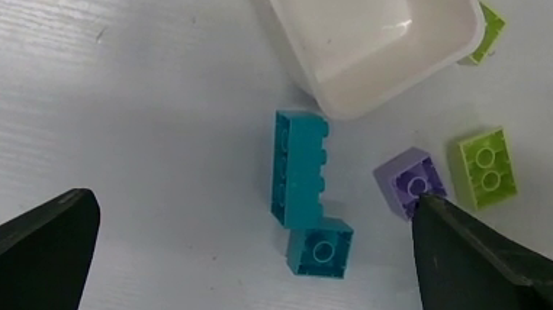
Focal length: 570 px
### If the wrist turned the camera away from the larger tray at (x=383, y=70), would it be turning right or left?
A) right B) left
B) left

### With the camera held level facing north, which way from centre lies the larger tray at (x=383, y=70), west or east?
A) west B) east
B) east

